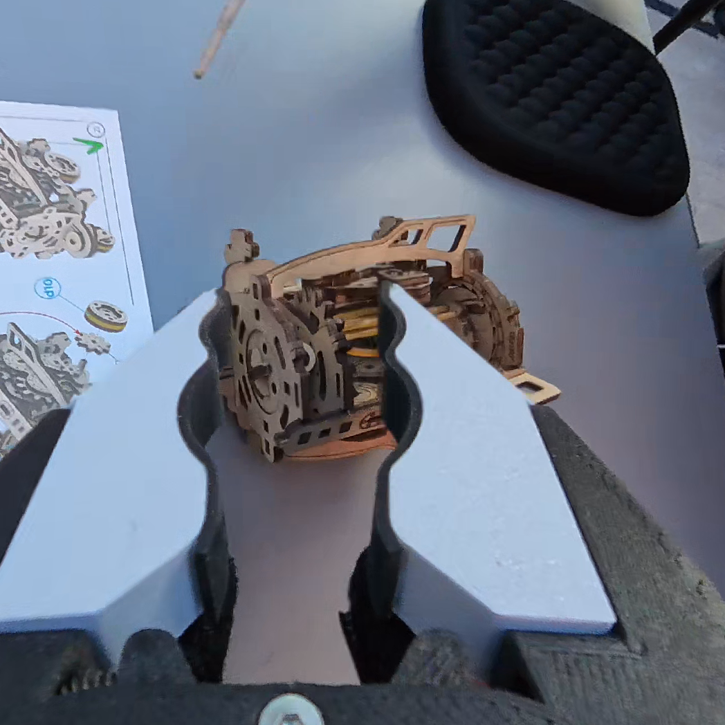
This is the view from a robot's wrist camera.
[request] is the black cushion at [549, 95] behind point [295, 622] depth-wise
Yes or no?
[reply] yes
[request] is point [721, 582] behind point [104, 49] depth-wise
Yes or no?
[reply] yes
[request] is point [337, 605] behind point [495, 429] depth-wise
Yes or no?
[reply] yes
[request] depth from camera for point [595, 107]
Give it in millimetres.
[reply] 327mm
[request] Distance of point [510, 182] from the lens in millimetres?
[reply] 305mm
